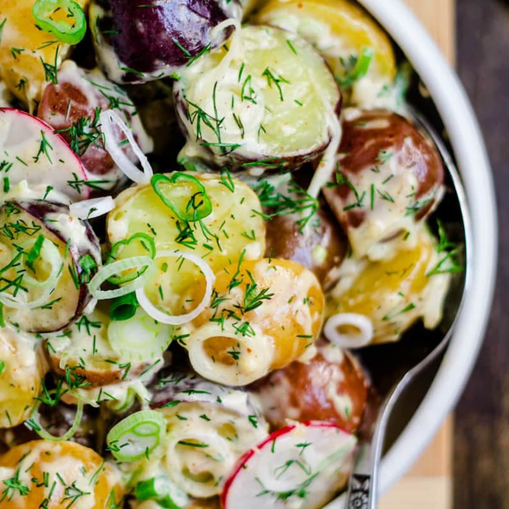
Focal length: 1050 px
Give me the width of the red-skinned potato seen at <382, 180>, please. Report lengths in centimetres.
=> 2.8
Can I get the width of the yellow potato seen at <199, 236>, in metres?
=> 0.036
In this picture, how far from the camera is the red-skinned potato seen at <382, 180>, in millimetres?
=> 267
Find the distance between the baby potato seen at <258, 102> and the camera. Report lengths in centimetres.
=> 25.4
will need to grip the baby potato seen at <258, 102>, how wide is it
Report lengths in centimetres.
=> 3.5
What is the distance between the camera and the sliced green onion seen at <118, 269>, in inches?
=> 9.6
